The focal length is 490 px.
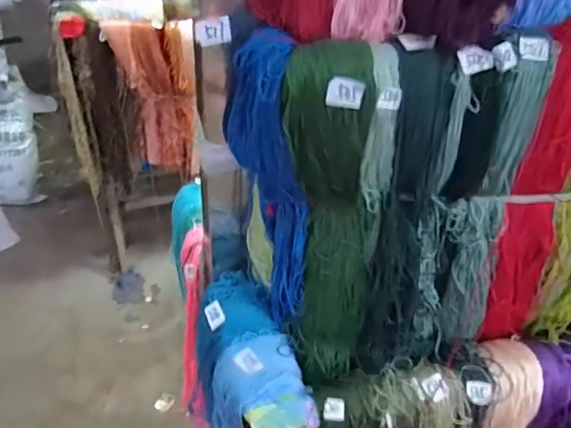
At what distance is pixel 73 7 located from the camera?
60.67 inches

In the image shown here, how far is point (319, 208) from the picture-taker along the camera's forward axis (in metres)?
0.480

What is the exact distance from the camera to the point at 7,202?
2257 millimetres

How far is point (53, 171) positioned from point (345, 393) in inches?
93.00

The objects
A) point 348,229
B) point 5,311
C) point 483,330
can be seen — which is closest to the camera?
point 348,229

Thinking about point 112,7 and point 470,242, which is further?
point 112,7

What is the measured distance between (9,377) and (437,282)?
1.565 meters

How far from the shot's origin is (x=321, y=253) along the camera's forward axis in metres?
0.494

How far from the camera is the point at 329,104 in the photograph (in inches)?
15.08

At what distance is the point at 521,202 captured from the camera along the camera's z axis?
513 mm

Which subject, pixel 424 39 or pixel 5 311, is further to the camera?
pixel 5 311

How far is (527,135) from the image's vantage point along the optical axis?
0.455 m

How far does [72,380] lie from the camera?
1.613 meters

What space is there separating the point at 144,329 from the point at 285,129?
1442 mm

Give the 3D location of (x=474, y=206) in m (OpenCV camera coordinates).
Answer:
(0.192, -0.008, 0.500)

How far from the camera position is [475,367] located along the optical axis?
0.541m

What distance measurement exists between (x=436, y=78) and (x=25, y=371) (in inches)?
64.41

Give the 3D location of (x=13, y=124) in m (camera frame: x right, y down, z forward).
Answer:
(-1.236, -0.409, 2.239)

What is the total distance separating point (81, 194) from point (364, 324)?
7.119 feet

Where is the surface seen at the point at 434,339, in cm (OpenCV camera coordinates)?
(17.3, 14.6, 57.1)

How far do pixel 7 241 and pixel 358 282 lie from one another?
2.123m

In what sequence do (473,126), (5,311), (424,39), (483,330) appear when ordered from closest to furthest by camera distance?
(424,39), (473,126), (483,330), (5,311)
